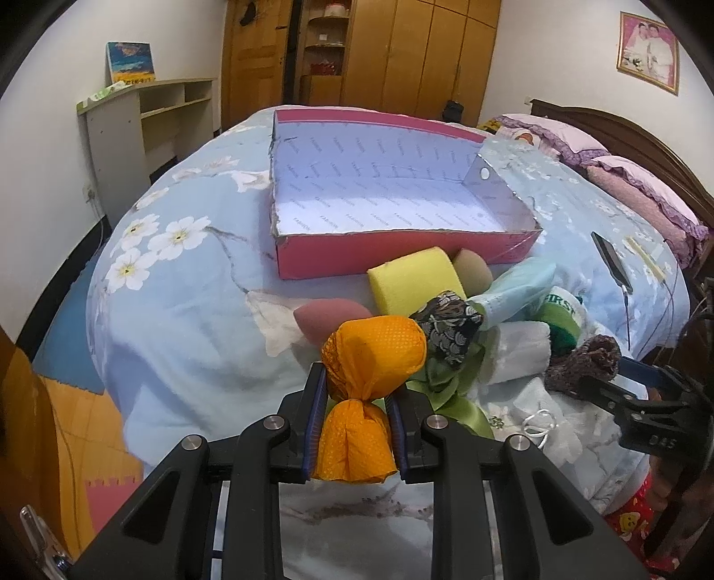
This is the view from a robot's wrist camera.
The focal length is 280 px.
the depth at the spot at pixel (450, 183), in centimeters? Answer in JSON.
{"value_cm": 36.6}

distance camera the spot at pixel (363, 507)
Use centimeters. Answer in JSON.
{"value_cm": 11.5}

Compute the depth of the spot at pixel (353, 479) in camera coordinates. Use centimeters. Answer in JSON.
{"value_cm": 7.3}

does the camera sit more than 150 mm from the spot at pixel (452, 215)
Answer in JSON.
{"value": true}

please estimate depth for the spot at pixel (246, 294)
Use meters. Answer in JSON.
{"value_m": 0.197}

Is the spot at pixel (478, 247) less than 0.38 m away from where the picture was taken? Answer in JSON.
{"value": true}

